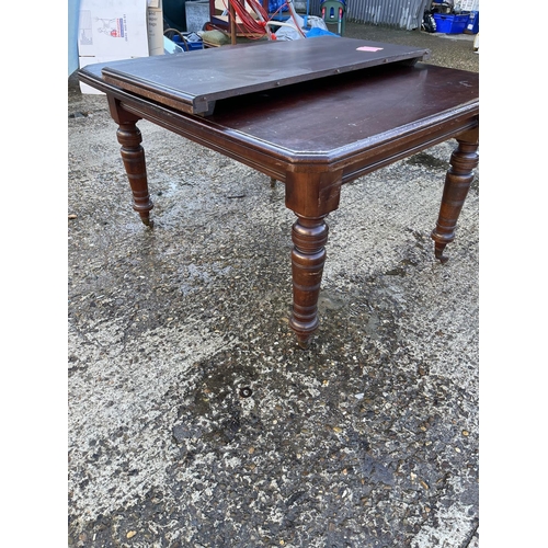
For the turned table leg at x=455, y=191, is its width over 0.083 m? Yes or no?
yes

